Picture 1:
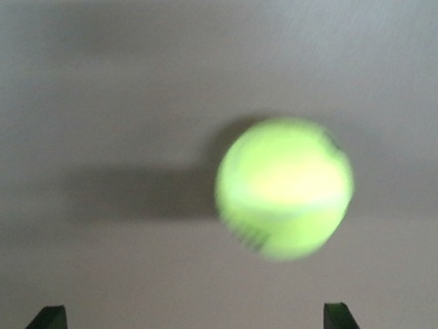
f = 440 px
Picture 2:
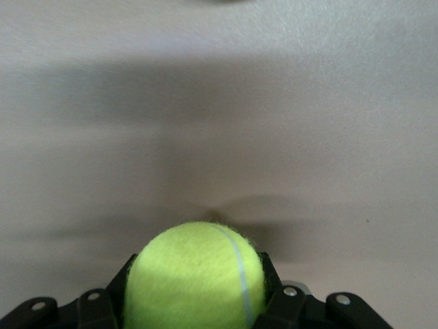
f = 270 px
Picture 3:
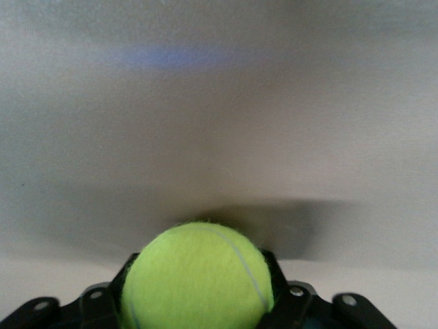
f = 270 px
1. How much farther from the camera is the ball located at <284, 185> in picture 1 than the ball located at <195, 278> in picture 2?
8.8 cm
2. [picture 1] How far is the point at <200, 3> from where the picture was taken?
22.0 cm
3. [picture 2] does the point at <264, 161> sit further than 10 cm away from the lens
yes
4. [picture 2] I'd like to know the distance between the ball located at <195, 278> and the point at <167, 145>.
6.8 cm
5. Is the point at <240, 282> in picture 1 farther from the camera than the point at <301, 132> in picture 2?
yes
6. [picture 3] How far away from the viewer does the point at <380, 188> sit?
10.3 cm
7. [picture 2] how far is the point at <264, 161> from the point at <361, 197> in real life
5.6 cm
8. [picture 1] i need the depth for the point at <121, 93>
23.6 cm
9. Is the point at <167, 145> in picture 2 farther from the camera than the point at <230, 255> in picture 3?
yes
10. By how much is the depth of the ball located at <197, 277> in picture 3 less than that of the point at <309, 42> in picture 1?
12.5 cm
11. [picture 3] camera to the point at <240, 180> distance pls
11.2 cm
